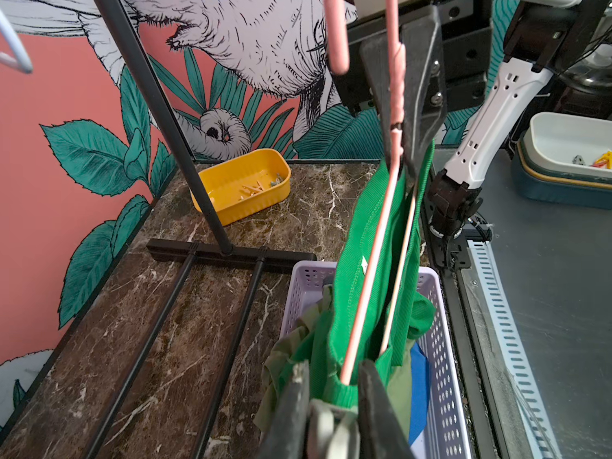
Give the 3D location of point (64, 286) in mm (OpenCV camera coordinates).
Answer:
(-491, 108, 610)

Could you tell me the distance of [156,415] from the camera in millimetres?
471

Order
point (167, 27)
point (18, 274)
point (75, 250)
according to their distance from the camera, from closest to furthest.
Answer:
1. point (18, 274)
2. point (75, 250)
3. point (167, 27)

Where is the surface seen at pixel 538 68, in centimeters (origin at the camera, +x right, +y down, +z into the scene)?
(32.8, -21.2, 35.1)

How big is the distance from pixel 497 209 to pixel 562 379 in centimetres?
34.6

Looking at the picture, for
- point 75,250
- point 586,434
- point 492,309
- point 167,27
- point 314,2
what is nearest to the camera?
point 586,434

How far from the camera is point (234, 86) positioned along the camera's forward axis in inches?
30.23

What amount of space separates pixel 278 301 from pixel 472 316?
0.37 m

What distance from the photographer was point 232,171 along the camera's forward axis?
772 millimetres

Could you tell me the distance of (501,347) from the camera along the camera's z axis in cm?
45.0

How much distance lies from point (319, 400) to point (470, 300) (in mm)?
539

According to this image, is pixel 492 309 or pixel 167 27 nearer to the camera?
pixel 492 309

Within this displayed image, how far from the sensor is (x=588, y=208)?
1.932 feet

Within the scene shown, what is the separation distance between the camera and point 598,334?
0.44m

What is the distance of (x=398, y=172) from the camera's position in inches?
5.18

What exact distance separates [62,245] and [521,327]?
89.7 centimetres

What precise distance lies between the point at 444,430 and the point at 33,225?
76.7 cm

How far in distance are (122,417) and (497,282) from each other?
0.70 meters

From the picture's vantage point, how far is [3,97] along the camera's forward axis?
0.50 metres

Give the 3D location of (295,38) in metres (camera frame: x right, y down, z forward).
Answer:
(-0.024, -0.431, 0.646)

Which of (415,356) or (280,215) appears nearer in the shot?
(415,356)

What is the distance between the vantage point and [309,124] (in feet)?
2.66

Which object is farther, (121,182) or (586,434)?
(121,182)
